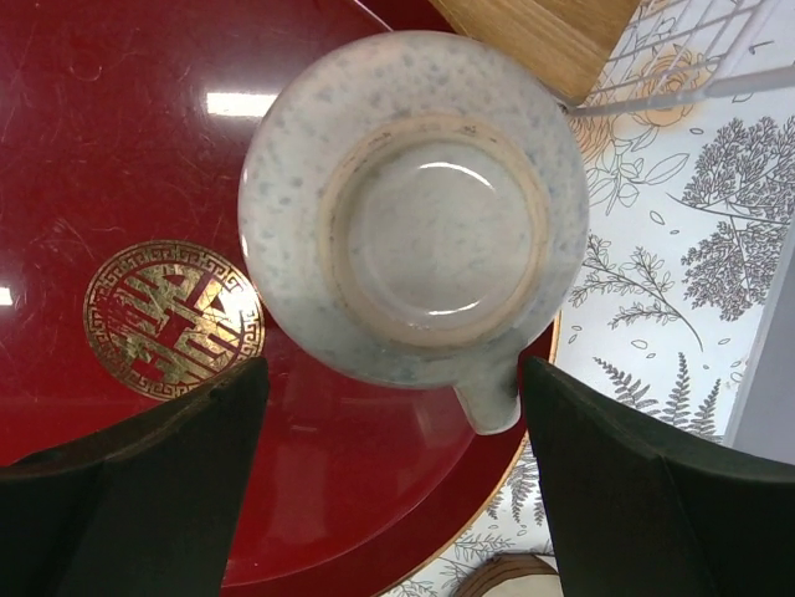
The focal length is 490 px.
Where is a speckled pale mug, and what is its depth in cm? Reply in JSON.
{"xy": [415, 198], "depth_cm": 10.4}
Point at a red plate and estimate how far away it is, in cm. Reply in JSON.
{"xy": [131, 100], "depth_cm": 16.9}
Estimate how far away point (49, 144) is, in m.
0.171
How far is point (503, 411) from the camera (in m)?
0.148
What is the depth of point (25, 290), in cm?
18.6
